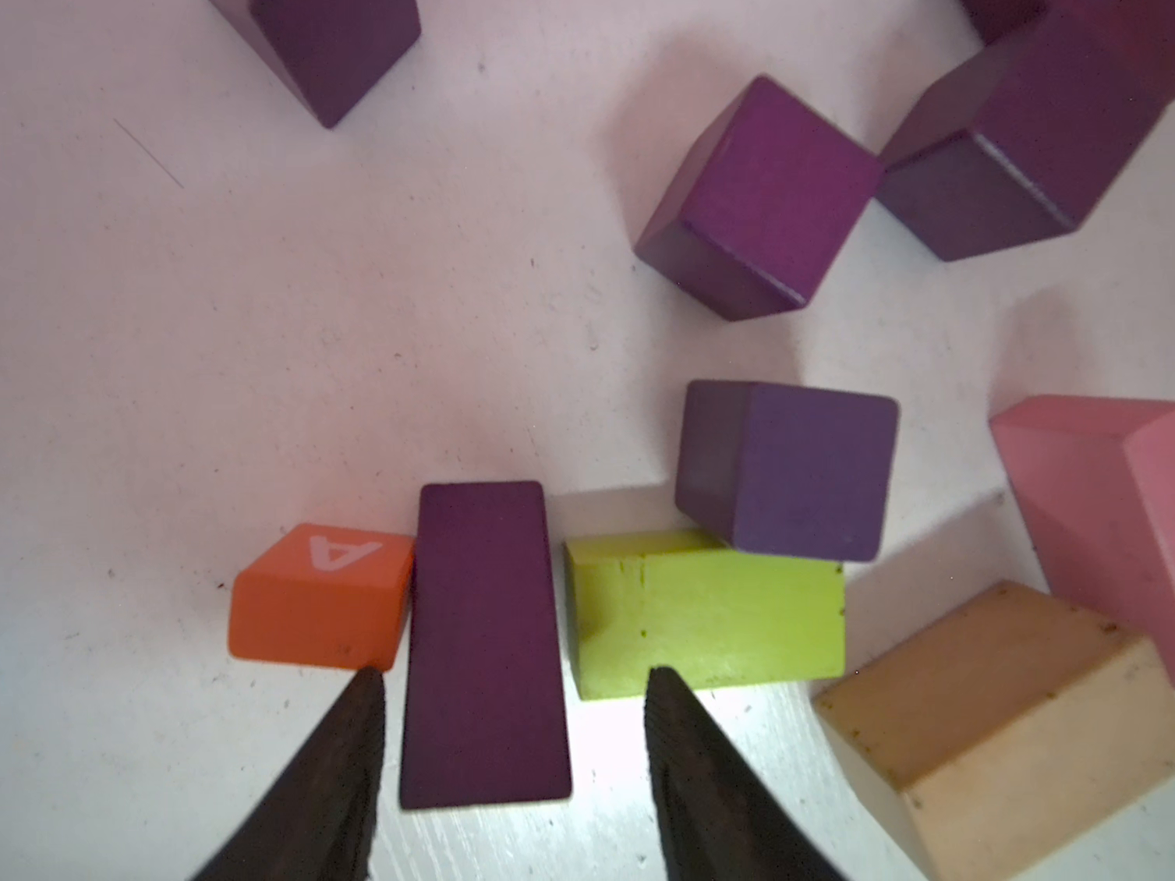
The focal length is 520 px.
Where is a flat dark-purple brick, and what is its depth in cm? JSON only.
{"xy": [484, 641], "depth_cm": 10.2}
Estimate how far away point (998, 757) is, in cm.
10.4
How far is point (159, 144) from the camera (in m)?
0.12
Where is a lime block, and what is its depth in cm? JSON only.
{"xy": [702, 609], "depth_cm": 11.4}
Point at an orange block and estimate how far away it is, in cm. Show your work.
Location: (321, 600)
Edge pixels: (233, 587), (405, 605)
Size in the image = √((405 - 233)² + (605 - 587)²) = 173 px
Real size ≈ 3.1 cm
Distance from the camera = focal length · real size / size in the image = 520 · 3.1 / 173 = 9.3 cm
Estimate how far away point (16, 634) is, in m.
0.12
